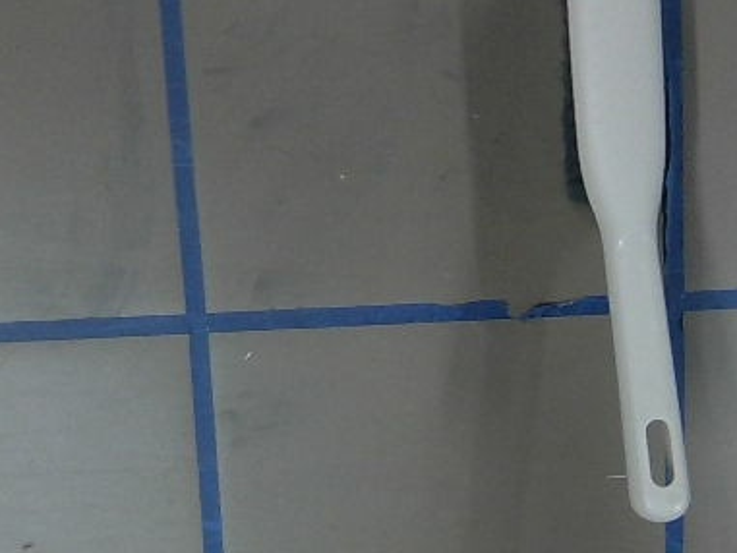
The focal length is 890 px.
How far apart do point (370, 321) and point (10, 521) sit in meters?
0.21

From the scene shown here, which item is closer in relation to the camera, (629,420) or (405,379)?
(629,420)

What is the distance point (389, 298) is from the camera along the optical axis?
1.460 ft

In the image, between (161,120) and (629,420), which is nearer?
(629,420)

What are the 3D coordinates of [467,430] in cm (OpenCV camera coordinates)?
(5.0, 7.8, 45.0)

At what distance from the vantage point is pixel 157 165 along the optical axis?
0.44 metres

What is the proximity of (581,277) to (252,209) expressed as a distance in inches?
6.54

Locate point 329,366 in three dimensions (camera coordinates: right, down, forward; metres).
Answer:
(-0.019, 0.045, 0.448)

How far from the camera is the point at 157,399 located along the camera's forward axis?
0.45m

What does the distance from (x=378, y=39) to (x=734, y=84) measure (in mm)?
176

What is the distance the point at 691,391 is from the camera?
0.45 metres

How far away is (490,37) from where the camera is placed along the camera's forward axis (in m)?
0.43

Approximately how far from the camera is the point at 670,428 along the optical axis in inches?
14.33

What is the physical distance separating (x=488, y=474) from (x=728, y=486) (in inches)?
4.98

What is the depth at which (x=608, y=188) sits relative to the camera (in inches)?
15.17

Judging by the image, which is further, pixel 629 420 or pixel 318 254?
pixel 318 254

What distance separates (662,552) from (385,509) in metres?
0.15

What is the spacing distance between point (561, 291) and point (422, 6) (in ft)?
0.50

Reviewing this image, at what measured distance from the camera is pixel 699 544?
17.91 inches

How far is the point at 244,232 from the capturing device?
0.44 metres

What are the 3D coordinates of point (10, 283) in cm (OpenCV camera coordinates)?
(-17.3, 0.4, 44.6)
